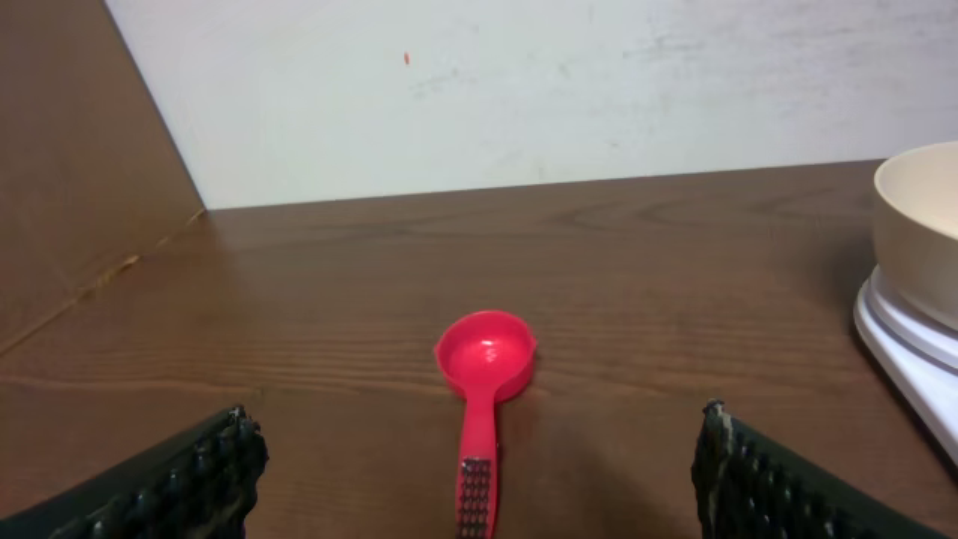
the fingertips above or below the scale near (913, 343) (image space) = below
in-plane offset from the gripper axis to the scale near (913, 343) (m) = right: 0.239 / down: 0.081
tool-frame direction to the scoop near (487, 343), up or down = down
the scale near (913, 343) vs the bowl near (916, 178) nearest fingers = scale
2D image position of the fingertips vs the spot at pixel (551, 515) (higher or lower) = higher
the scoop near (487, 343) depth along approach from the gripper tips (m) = 0.222
